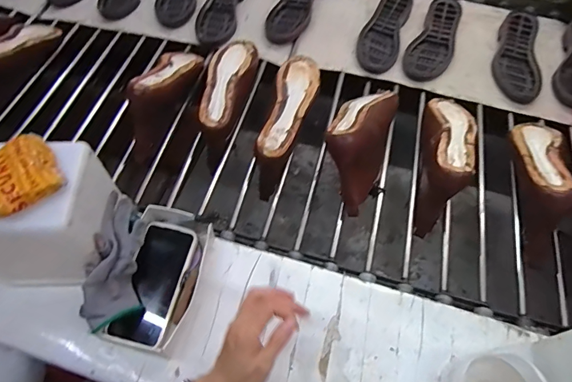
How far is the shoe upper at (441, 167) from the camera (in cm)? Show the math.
Opposite edges: (435, 97), (423, 237)
Physical span ≈ 24.3 cm
Apparent span = √((435 − 423)² + (237 − 97)²) = 141 px
Focal length ≈ 400 px
Depth = focal length × physical span / apparent span = 400 × 24.3 / 141 = 68.9 cm
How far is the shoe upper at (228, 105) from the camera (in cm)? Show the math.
Opposite edges: (251, 42), (211, 171)
Physical span ≈ 26.6 cm
Apparent span = √((251 − 211)² + (171 − 42)²) = 135 px
Depth = focal length × physical span / apparent span = 400 × 26.6 / 135 = 78.8 cm
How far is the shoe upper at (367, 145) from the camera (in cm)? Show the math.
Opposite edges: (383, 91), (350, 216)
Physical span ≈ 22.5 cm
Apparent span = √((383 − 350)² + (216 − 91)²) = 129 px
Depth = focal length × physical span / apparent span = 400 × 22.5 / 129 = 69.8 cm
